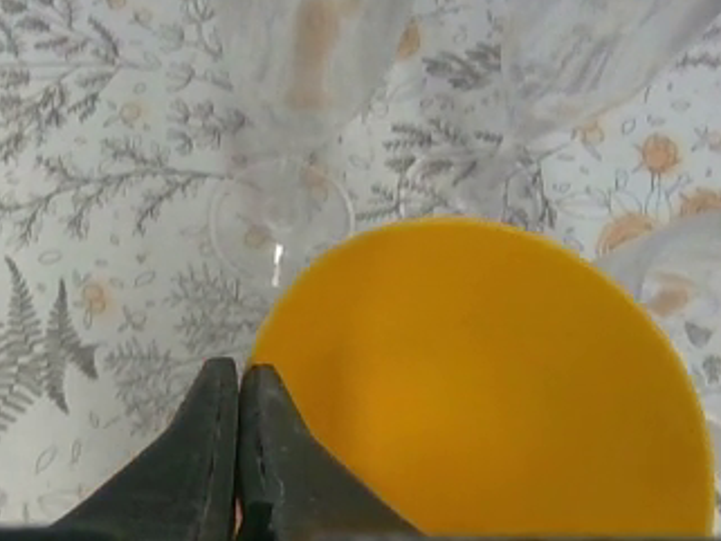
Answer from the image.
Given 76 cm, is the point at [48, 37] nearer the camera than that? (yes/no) Yes.
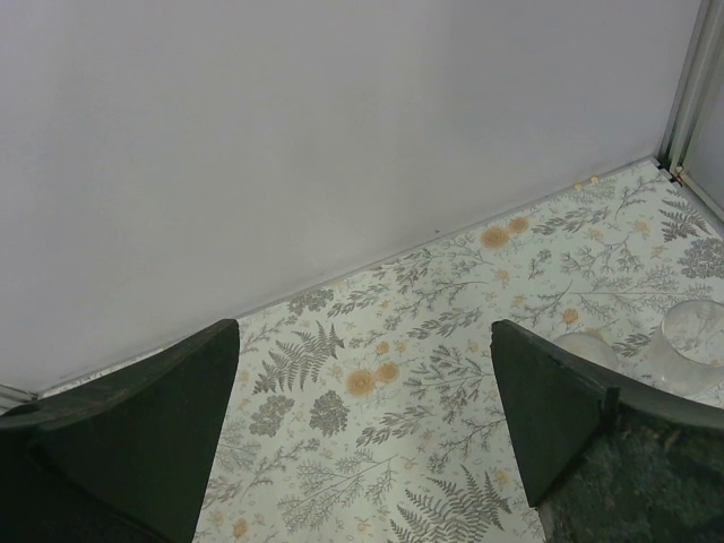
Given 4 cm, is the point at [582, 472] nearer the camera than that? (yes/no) No.
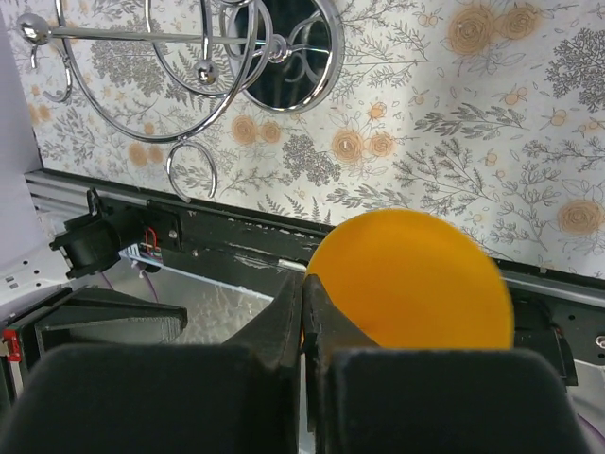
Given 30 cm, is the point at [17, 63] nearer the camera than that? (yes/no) No.
